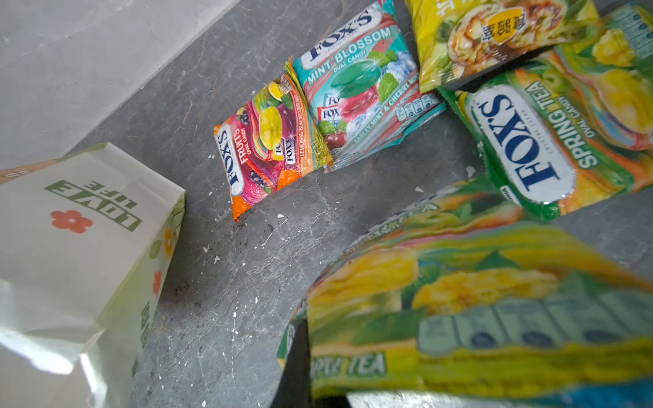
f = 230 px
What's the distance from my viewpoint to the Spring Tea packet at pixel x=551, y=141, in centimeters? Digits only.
17.0
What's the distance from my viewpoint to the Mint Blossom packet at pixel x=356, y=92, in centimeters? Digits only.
24.1
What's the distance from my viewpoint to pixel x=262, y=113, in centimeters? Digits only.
27.7
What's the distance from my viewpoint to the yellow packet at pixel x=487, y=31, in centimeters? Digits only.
19.3
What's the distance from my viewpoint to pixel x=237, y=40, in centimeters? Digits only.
35.9
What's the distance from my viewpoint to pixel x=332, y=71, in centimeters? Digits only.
24.9
